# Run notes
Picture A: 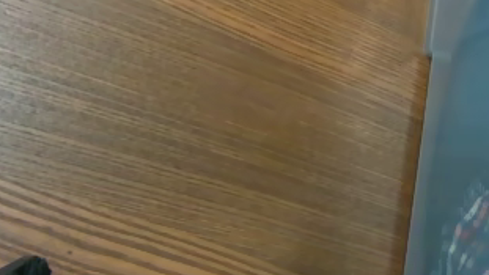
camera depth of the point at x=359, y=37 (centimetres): 32.8
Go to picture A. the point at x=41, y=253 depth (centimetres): 27.3
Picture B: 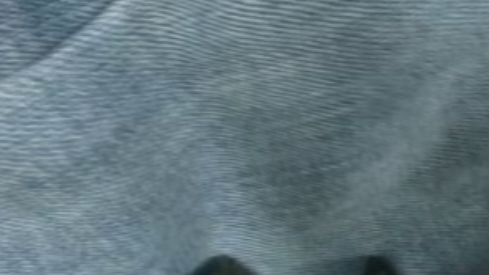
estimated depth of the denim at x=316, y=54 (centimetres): 10.5
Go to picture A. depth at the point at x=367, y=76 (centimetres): 32.6
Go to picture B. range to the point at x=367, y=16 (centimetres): 10.3
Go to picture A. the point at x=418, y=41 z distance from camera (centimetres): 33.8
